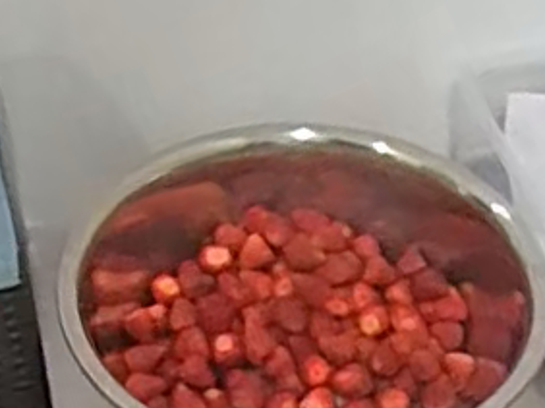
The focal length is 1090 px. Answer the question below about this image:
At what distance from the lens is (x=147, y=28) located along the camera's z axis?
80.1 centimetres

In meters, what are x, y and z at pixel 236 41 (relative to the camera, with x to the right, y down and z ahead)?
(-0.028, -0.127, 0.865)

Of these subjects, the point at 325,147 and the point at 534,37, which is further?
the point at 534,37

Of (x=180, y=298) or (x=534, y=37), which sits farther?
(x=534, y=37)

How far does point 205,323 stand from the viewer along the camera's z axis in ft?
2.645

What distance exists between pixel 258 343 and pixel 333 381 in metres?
0.063

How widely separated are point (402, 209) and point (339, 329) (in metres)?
0.106

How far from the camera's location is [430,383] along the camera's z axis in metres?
0.801

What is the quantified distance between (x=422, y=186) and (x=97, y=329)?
0.266m

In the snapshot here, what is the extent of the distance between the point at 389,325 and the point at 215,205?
16.9 cm

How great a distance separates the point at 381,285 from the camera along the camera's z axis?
2.713ft

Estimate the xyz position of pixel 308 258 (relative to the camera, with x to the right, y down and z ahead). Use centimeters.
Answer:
(2.8, 4.2, 83.5)

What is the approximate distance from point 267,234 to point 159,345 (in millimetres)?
120

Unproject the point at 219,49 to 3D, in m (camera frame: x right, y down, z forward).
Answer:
(-0.042, -0.122, 0.874)

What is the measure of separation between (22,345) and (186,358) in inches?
4.96

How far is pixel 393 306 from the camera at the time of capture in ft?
2.699

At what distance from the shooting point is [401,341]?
80.9cm

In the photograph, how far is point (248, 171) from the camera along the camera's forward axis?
0.846 metres

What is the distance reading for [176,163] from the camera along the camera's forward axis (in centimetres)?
83.9

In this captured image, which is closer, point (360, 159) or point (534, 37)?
point (360, 159)

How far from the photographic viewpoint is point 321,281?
822 millimetres
